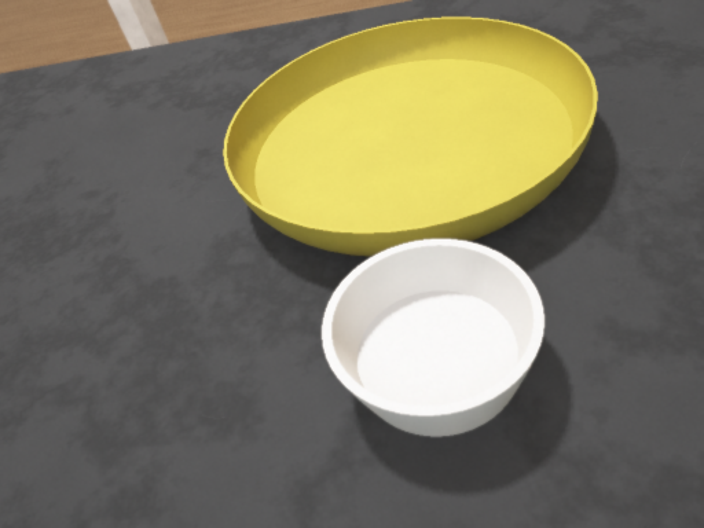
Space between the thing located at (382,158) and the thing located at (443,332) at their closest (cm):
0.5
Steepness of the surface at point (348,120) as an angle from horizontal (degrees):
0
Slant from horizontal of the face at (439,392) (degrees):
0
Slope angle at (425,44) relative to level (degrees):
65
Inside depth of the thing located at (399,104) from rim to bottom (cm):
1.8
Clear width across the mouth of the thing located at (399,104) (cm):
14.7
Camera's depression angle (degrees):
45
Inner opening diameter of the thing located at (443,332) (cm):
5.6
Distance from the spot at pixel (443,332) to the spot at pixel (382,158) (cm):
9.4
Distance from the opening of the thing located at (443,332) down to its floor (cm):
1.7
